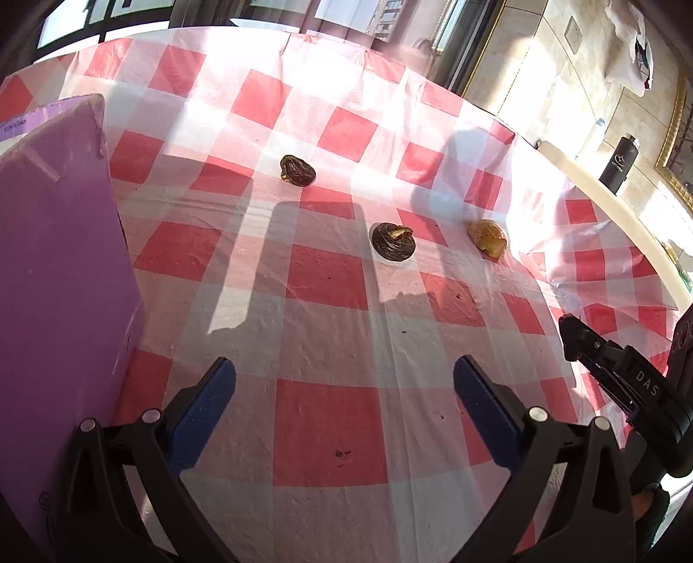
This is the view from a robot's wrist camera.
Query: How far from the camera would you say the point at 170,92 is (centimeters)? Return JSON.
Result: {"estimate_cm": 18.8}
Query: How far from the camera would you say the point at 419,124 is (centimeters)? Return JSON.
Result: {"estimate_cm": 28.2}
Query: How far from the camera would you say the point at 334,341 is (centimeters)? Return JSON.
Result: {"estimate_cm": 15.8}
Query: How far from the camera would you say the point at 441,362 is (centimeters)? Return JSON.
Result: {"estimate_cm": 17.1}
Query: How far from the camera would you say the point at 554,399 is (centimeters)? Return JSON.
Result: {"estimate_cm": 17.7}
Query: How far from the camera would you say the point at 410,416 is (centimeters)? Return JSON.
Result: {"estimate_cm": 13.7}
